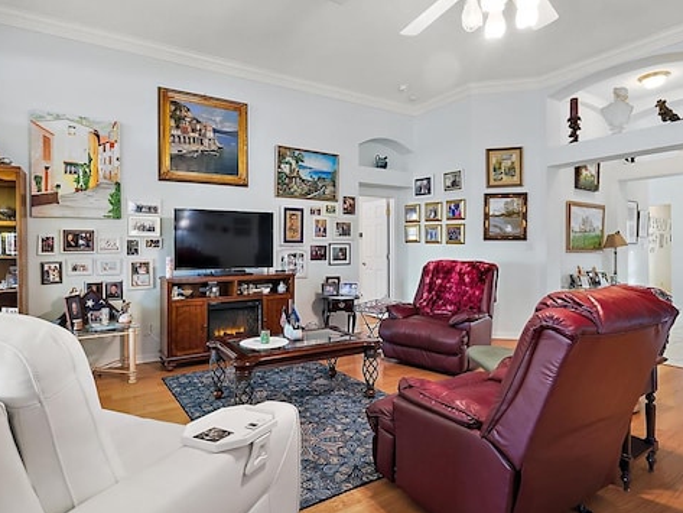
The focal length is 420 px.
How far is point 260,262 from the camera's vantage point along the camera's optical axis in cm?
484

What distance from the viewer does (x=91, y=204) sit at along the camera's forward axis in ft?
13.3

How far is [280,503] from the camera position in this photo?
1379mm

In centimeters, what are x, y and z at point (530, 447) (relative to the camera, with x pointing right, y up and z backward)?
(64, -65, -148)

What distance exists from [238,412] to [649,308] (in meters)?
1.47

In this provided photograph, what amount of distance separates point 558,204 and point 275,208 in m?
3.63

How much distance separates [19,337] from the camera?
31.3 inches

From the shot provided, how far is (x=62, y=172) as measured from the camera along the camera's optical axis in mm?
3904

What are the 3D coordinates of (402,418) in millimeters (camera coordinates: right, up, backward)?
(271, -733, -1945)

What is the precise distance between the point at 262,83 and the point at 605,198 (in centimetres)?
533

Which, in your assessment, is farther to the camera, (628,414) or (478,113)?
(478,113)

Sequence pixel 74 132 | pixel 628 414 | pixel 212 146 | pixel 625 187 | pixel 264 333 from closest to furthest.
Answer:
pixel 628 414, pixel 264 333, pixel 74 132, pixel 212 146, pixel 625 187

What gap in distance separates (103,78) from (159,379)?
2986mm

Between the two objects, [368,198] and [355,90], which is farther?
[368,198]

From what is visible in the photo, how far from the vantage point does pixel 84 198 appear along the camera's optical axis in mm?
4008

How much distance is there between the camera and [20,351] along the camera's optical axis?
0.77 metres

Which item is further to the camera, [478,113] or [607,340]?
[478,113]

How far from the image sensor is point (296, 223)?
5.37 m

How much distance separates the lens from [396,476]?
2.04 meters

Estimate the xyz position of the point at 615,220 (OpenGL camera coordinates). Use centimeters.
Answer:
(427, 57, -674)

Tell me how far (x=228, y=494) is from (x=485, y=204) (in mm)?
5219

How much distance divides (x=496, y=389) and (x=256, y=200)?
376 cm

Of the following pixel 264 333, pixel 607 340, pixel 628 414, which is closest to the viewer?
pixel 607 340
